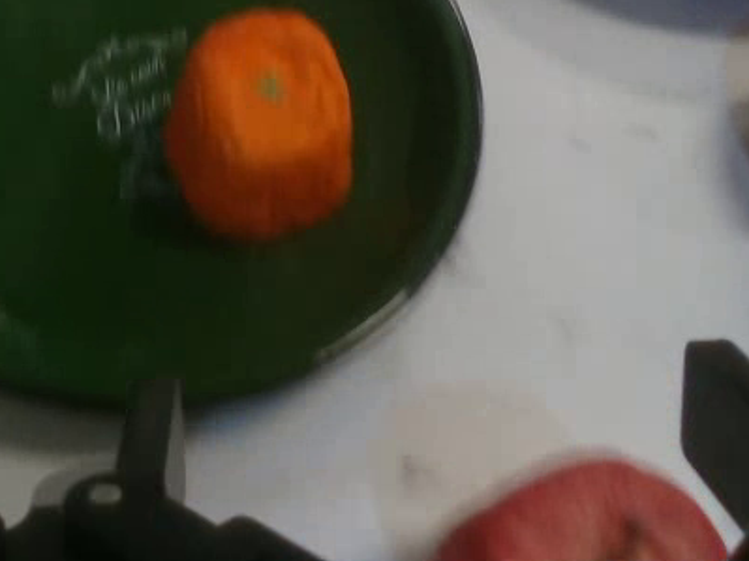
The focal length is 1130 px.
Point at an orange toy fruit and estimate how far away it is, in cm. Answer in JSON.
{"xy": [259, 124], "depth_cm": 33.7}
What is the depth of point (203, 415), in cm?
33.8
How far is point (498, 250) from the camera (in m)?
0.379
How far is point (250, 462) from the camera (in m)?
0.334
